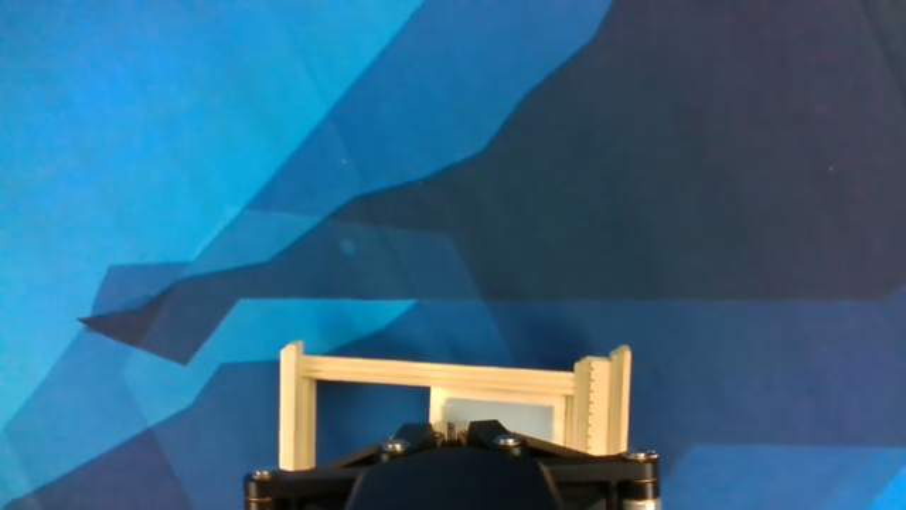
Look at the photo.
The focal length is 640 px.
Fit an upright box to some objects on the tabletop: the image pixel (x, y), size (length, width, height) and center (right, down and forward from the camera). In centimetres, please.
beige wooden frame: [591, 403], [15.0, 5.5, 2.7], [-0.2, 6.2, 27.7] cm

